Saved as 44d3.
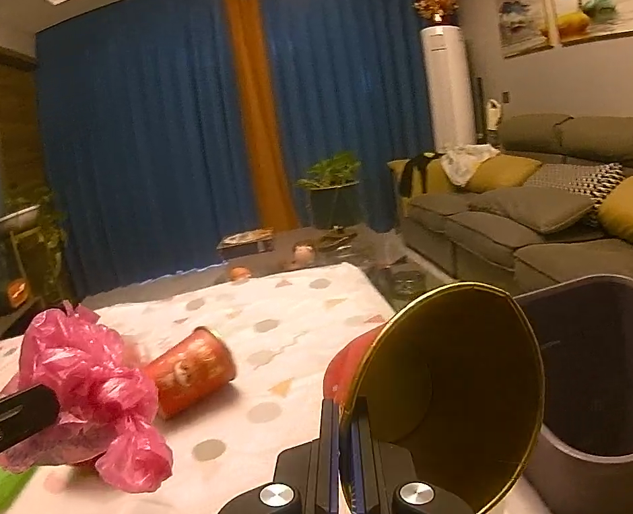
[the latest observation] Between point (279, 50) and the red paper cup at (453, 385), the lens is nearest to the red paper cup at (453, 385).
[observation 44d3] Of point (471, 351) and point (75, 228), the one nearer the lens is point (471, 351).
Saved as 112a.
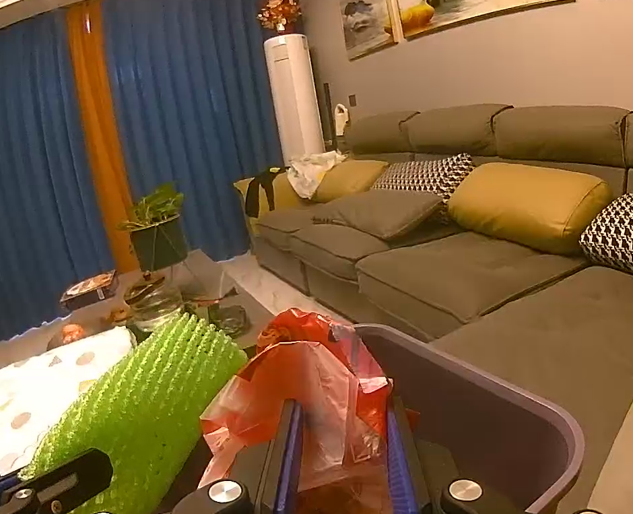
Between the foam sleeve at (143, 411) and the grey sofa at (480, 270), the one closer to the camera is the foam sleeve.
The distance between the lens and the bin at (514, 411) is 0.20 meters.
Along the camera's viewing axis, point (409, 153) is 2.36 meters out.
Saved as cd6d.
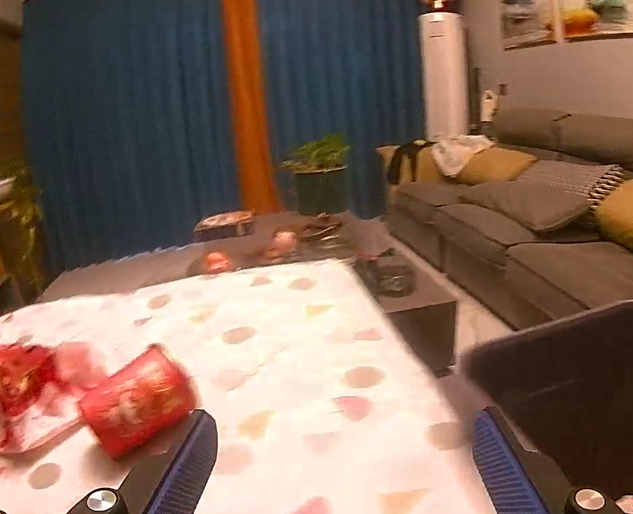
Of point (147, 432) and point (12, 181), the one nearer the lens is point (147, 432).
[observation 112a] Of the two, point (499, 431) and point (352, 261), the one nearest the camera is point (499, 431).
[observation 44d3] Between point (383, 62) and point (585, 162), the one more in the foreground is point (585, 162).
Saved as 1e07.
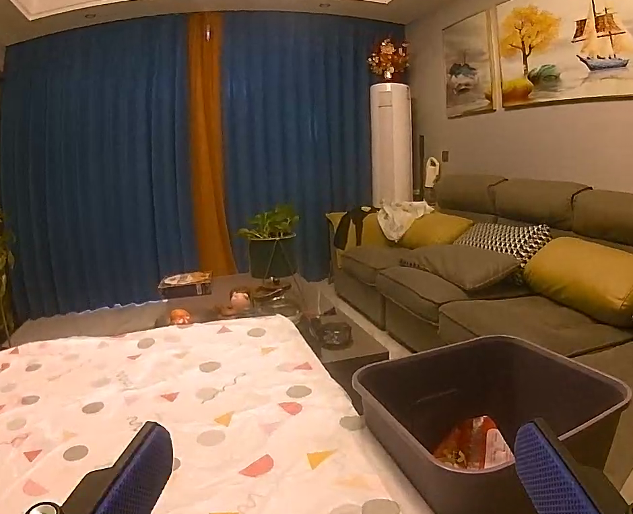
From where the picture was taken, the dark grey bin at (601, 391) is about 0.34 meters away.
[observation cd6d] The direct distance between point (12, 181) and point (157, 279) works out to 1.16 meters.
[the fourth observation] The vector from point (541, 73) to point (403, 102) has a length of 1.38 meters.
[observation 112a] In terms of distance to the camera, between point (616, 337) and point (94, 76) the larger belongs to point (94, 76).
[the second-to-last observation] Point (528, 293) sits 1.32 meters from the camera.
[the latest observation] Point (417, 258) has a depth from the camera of 2.25 meters.
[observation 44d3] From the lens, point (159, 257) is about 3.30 meters away.
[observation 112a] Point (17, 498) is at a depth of 0.09 meters.
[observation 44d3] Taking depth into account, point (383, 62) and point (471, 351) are 3.57 meters apart.
